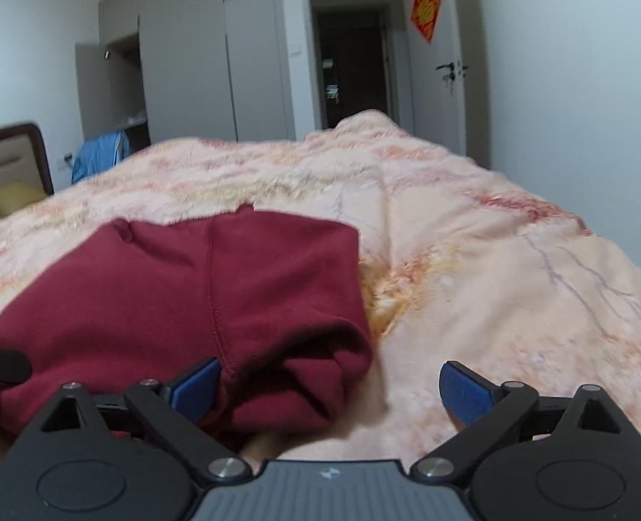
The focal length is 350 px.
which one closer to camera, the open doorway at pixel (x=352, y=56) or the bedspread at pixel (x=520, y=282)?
The bedspread

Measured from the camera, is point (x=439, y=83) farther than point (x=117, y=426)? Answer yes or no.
Yes

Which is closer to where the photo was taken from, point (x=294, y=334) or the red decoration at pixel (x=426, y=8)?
Point (x=294, y=334)

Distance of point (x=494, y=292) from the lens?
About 0.21 m

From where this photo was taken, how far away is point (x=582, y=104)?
About 1.19 m

